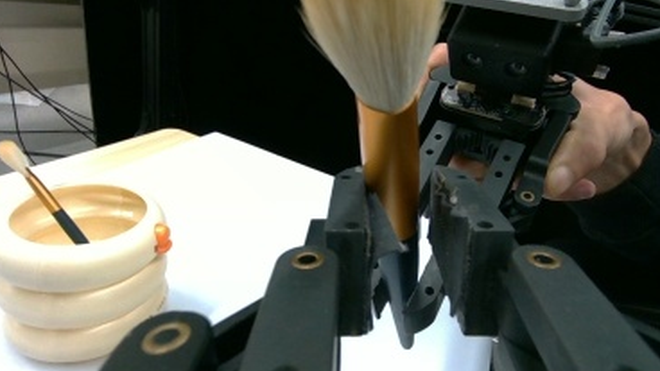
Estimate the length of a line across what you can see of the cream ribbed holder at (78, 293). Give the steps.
Real span ≈ 12.6 cm
Edge pixels: (80, 185), (80, 361)
Apparent span = 361 - 185 = 176 px
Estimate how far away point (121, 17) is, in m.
1.224
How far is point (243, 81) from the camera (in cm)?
127.2
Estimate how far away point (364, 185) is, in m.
0.097
